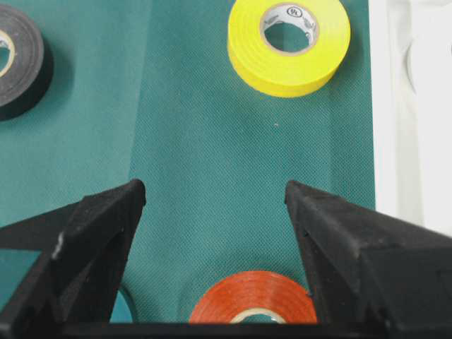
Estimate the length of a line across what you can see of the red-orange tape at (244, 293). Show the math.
Physical span ≈ 2.1 cm
Opposite edges: (253, 271), (253, 313)
Span in the image = 313 − 271 = 42 px
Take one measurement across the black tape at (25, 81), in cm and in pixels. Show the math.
Physical span ≈ 5.6 cm
Opposite edges: (26, 15), (26, 110)
Span in the image = 110 − 15 = 95 px
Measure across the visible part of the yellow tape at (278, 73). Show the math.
Physical span ≈ 7.1 cm
Opposite edges: (228, 48), (347, 48)
Span in the image = 347 − 228 = 119 px
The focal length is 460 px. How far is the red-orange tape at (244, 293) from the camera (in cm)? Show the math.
Depth = focal length × physical span / span in the image = 460 × 2.1 / 42 = 23.0 cm
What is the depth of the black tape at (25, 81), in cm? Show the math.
Depth = focal length × physical span / span in the image = 460 × 5.6 / 95 = 27.1 cm
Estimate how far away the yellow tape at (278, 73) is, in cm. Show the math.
Depth = focal length × physical span / span in the image = 460 × 7.1 / 119 = 27.4 cm
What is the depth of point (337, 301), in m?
0.119
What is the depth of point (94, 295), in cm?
12.0
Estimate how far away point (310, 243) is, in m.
0.136
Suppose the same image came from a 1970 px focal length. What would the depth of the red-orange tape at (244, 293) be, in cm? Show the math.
Depth = focal length × physical span / span in the image = 1970 × 2.1 / 42 = 98.5 cm
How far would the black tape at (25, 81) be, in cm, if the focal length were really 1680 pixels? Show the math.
Depth = focal length × physical span / span in the image = 1680 × 5.6 / 95 = 99.0 cm
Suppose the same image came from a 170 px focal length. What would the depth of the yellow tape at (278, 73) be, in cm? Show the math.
Depth = focal length × physical span / span in the image = 170 × 7.1 / 119 = 10.1 cm
